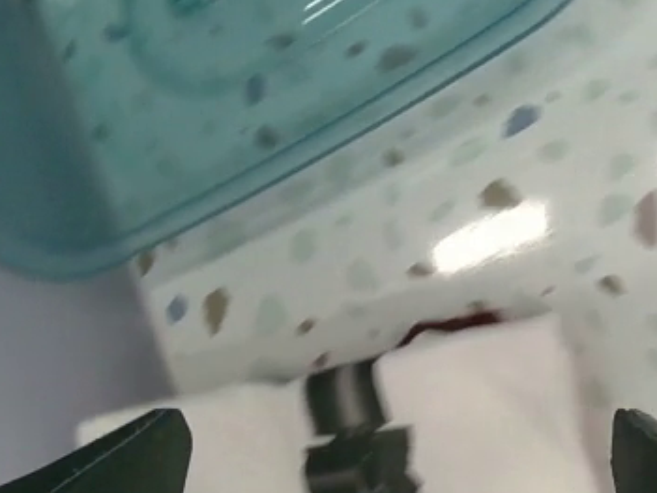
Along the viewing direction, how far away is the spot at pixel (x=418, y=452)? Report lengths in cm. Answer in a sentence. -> It's roughly 30.8 cm from the lens.
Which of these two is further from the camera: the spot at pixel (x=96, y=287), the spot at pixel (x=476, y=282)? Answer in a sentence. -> The more distant is the spot at pixel (x=96, y=287).
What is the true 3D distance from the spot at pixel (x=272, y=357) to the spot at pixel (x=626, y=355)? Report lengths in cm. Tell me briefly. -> Approximately 19.2 cm.
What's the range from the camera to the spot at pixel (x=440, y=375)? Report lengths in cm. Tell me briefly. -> Close to 30.4 cm.
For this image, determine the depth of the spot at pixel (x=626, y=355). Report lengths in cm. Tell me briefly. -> 33.9 cm.
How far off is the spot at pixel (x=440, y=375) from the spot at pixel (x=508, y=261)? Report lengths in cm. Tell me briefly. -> roughly 8.6 cm
